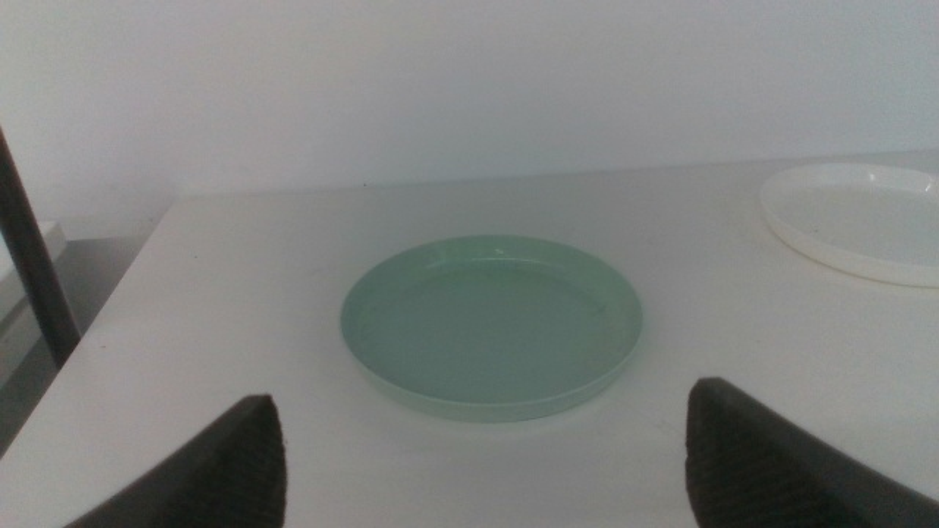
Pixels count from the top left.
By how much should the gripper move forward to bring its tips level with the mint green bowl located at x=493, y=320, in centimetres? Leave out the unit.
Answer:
28.1
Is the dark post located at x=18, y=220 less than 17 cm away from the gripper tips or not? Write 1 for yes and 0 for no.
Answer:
0
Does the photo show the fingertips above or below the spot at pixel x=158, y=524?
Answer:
above
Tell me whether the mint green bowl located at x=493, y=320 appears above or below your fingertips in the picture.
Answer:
above
